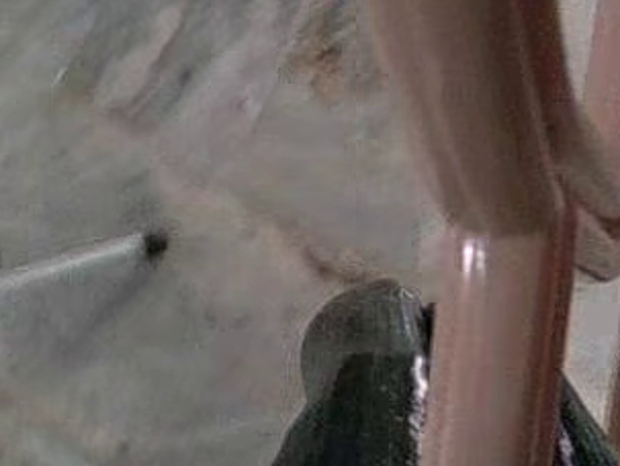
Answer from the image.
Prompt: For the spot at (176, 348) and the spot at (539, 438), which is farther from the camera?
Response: spot at (176, 348)

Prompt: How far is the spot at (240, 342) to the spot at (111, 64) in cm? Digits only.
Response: 44

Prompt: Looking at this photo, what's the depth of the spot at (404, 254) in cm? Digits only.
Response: 84

